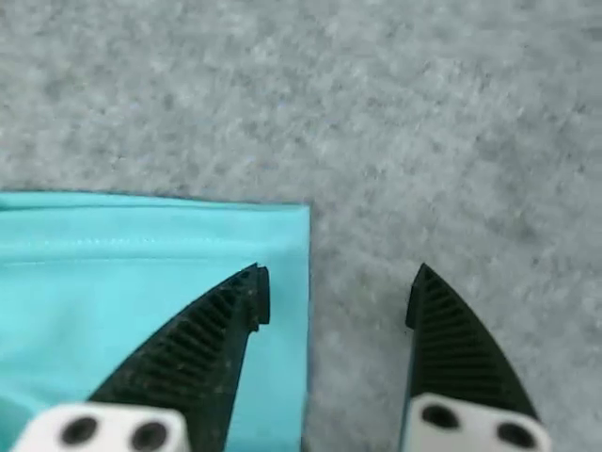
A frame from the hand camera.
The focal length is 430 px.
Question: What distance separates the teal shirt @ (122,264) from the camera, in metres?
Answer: Roughly 0.133 m.

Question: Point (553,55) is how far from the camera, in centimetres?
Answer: Roughly 13.9 cm.

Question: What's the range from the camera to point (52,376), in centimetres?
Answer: Roughly 13.5 cm.

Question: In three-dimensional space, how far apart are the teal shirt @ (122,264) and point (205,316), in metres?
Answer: Roughly 0.044 m.

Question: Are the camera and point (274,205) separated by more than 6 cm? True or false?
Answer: True.

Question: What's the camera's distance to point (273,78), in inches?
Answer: Roughly 5.1 in.

